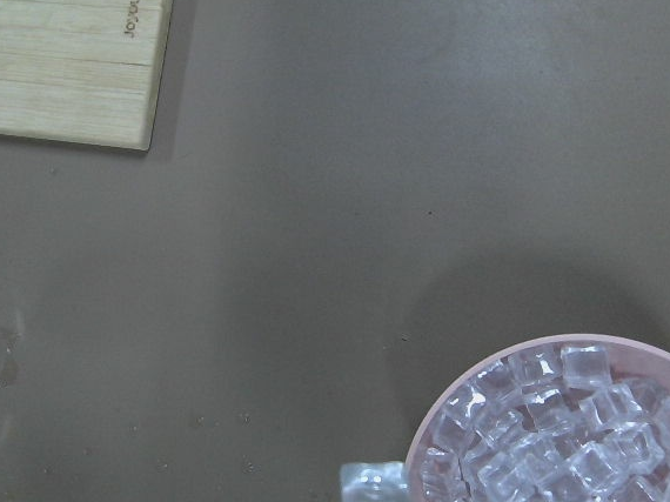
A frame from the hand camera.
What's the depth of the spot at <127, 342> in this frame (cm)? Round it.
about 43 centimetres
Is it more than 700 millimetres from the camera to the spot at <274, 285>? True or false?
false
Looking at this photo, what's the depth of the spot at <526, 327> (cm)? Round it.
about 39 centimetres
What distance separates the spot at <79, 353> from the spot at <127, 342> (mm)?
about 43 millimetres
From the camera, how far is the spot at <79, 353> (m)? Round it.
about 0.44 metres
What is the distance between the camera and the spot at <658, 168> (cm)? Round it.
about 38 centimetres
